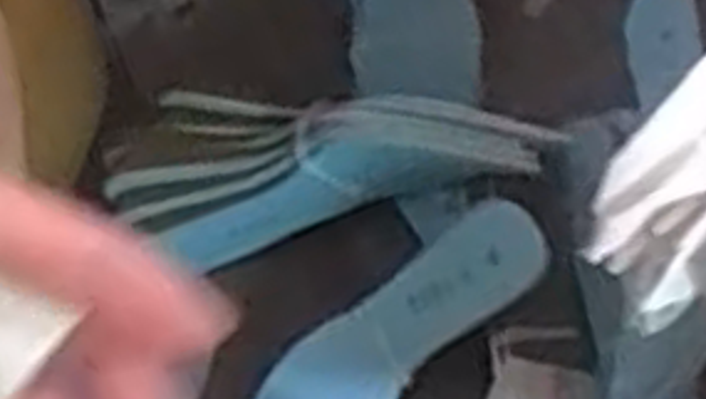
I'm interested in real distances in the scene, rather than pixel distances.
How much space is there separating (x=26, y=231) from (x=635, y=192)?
0.803 feet

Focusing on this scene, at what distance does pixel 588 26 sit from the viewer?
3.129 ft

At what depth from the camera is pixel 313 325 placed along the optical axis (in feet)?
2.854

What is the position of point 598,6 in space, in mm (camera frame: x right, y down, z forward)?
(148, -116, 957)

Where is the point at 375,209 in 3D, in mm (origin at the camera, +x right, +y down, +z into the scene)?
(13, 6, 903)

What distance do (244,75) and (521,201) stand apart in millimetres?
226

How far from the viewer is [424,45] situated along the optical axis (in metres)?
0.919

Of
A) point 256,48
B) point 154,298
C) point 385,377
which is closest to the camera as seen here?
point 154,298

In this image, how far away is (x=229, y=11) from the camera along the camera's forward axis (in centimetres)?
97.8

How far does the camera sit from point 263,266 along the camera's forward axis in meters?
0.913

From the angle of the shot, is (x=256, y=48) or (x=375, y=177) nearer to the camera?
(x=375, y=177)

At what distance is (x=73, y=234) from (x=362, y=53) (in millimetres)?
643

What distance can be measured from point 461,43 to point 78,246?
2.114 feet

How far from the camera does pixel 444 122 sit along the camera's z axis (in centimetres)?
83.2

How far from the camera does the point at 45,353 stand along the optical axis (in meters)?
0.304

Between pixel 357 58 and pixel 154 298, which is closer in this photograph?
pixel 154 298

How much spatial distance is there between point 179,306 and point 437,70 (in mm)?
641

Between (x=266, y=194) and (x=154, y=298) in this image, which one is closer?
(x=154, y=298)

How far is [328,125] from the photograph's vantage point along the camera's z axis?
84.6 centimetres

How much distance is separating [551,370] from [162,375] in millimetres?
564

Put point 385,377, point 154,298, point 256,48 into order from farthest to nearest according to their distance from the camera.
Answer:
point 256,48, point 385,377, point 154,298

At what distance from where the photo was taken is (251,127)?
89.4cm

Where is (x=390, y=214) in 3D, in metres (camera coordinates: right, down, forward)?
(0.021, 0.008, 0.902)
